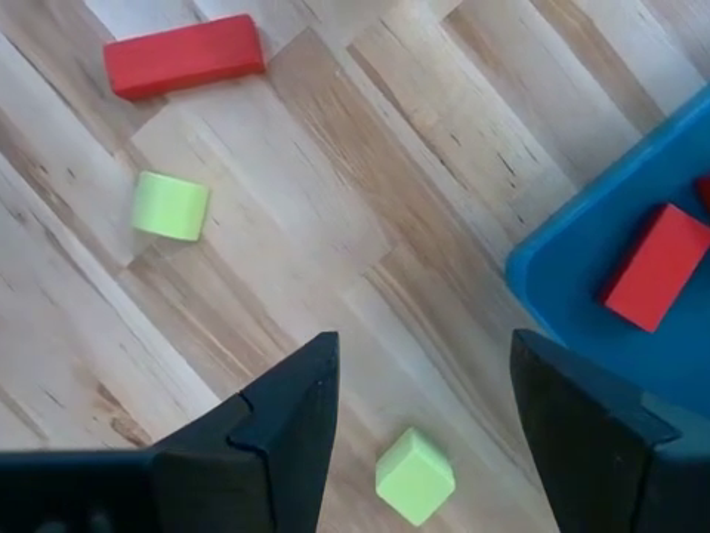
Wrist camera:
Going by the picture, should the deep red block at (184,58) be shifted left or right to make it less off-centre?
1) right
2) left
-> 1
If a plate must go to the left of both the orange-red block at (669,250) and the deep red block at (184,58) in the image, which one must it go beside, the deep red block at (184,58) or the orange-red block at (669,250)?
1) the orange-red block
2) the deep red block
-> 2
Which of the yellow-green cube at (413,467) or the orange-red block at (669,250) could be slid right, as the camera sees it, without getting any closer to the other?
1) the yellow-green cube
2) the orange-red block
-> 2
